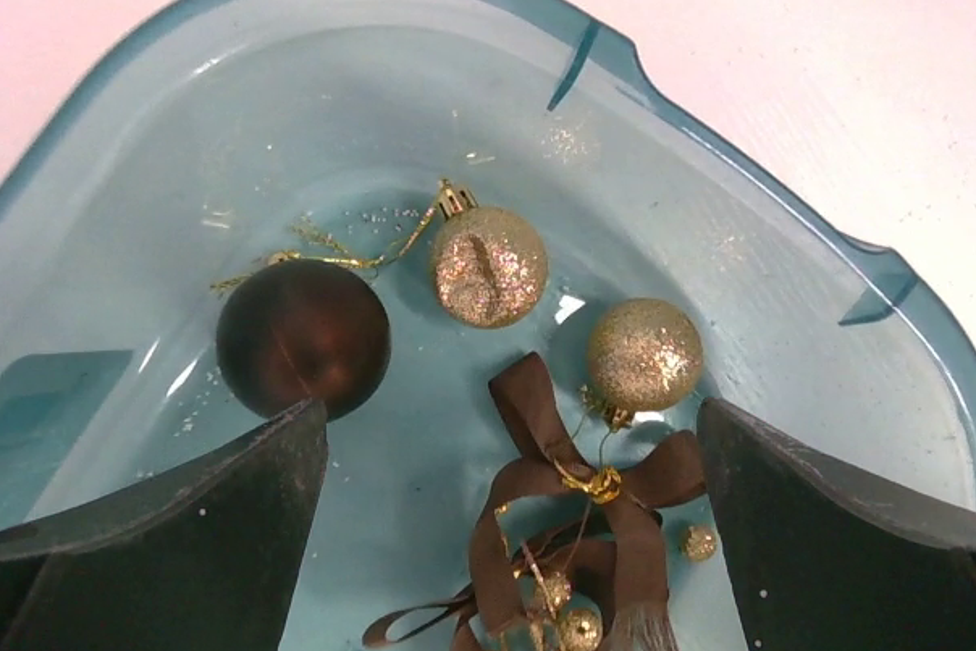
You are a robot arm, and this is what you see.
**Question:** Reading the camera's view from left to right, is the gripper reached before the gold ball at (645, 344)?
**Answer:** yes

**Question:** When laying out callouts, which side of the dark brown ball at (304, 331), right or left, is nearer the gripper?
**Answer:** right

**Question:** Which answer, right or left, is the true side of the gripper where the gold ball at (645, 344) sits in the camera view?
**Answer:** right

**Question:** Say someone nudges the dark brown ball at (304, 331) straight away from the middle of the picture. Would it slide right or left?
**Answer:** left

